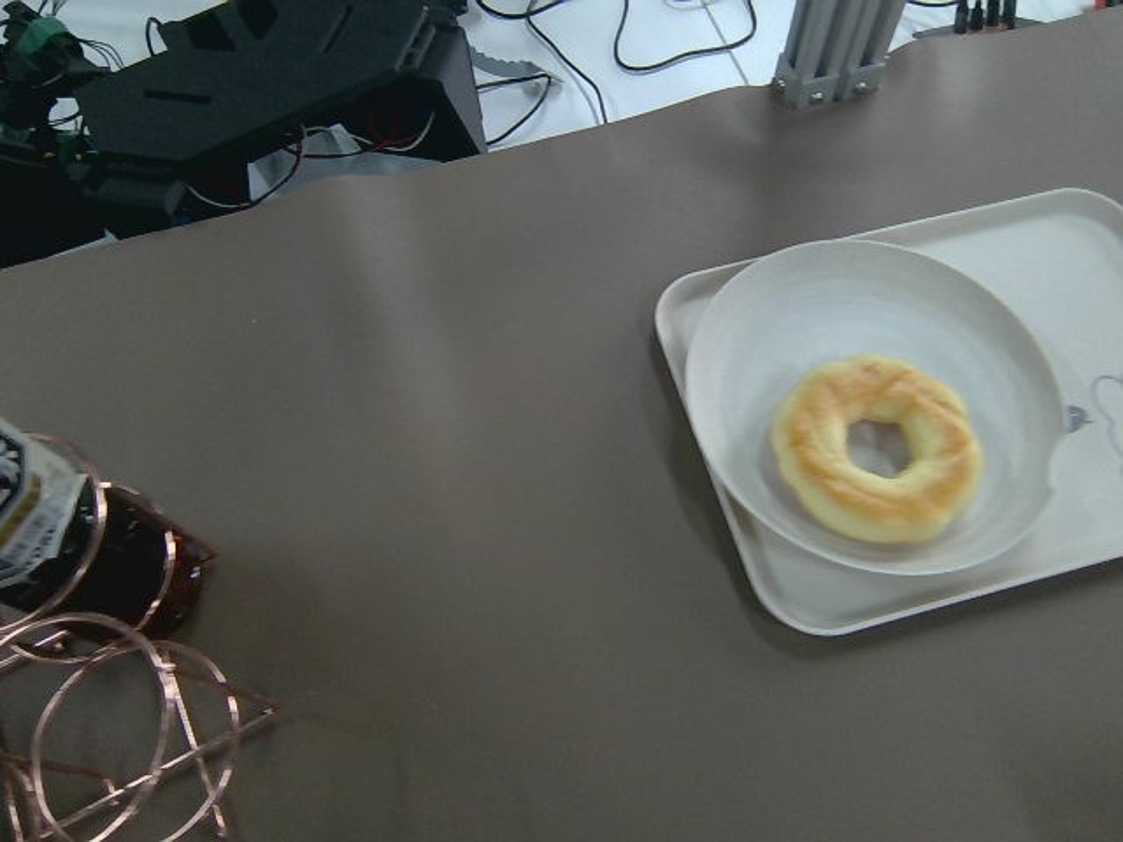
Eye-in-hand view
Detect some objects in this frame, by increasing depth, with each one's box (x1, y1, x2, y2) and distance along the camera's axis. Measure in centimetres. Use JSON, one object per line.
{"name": "dark glass bottle", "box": [0, 465, 212, 637], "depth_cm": 35.9}
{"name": "bagel", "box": [770, 354, 983, 544], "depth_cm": 42.5}
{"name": "white plate", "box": [686, 240, 1065, 575], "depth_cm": 48.5}
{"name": "white tray", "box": [656, 189, 1123, 635], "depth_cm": 50.3}

